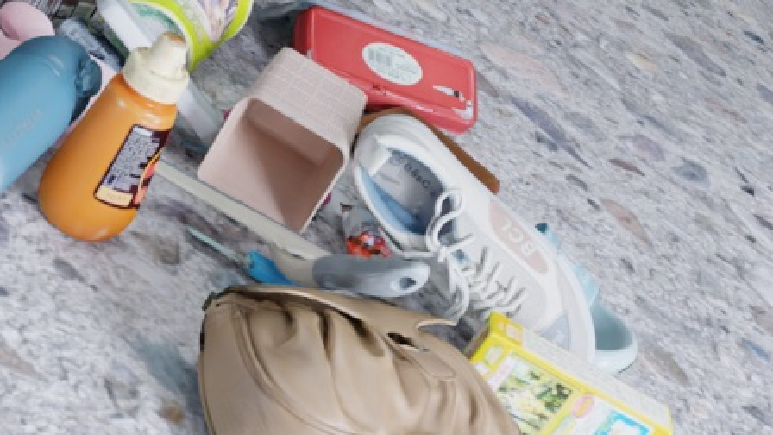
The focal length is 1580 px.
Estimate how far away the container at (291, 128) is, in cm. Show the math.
Opposite edges: (324, 68), (248, 207)
Actual span across the line of sight ≈ 11.8 cm
Span in pixels = √((324 − 248)² + (207 − 68)²) = 158 px
Depth = focal length × actual span ÷ span in pixels = 1580 × 11.8 ÷ 158 = 118.0 cm
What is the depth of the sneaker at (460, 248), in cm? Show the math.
Opposite edges: (356, 135), (592, 360)
Actual span across the line of sight ≈ 23.4 cm
Span in pixels = √((592 − 356)² + (360 − 135)²) = 326 px
Depth = focal length × actual span ÷ span in pixels = 1580 × 23.4 ÷ 326 = 113.4 cm
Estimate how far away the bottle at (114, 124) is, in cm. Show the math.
Opposite edges: (171, 32), (76, 239)
Actual span across the line of sight ≈ 14.6 cm
Span in pixels = √((171 − 76)² + (239 − 32)²) = 228 px
Depth = focal length × actual span ÷ span in pixels = 1580 × 14.6 ÷ 228 = 101.2 cm
